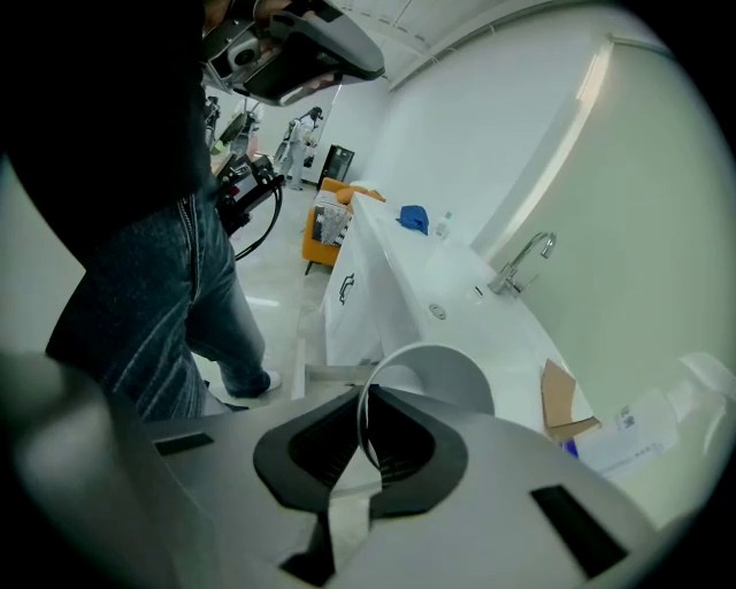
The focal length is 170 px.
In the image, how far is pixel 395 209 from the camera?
30.04 inches

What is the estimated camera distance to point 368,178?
245.5 centimetres

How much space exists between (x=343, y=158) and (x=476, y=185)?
3.290 metres

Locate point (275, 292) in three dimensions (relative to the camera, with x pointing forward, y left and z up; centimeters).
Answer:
(115.4, 66.7, 6.0)

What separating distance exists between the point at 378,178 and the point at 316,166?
7.941 feet

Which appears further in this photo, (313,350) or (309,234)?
(309,234)

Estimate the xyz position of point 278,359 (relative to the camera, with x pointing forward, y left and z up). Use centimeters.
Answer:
(86.3, 49.2, -32.4)

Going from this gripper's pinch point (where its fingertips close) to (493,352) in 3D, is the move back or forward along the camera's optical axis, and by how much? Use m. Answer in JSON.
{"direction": "forward", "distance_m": 0.226}

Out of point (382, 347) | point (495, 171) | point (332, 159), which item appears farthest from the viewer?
point (332, 159)

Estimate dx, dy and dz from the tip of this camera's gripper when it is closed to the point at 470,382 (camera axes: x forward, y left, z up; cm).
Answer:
(0.2, -8.3, -0.7)

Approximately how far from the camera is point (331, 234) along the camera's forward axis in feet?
3.774

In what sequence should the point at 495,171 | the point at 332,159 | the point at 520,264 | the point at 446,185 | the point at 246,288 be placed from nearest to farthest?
the point at 520,264, the point at 495,171, the point at 446,185, the point at 246,288, the point at 332,159

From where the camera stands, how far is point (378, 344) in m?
0.377

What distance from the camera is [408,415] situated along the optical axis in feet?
0.218

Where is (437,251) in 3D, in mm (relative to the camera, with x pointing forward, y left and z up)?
(621, -269, 192)

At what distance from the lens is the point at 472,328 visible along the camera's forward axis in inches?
15.02

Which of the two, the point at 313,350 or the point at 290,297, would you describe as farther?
the point at 290,297

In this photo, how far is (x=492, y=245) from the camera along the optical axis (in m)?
0.711

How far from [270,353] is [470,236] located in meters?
1.188

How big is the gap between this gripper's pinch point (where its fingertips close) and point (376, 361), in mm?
335

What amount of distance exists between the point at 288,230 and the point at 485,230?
188.6cm

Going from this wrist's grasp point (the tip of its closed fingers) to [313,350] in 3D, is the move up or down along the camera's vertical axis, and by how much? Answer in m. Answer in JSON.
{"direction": "down", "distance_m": 0.243}

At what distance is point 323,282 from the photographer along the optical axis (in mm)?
1411

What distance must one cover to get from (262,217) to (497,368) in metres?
2.418

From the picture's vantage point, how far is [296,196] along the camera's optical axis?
2.669 meters

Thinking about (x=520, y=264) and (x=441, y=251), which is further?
(x=441, y=251)

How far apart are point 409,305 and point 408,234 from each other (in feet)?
1.557
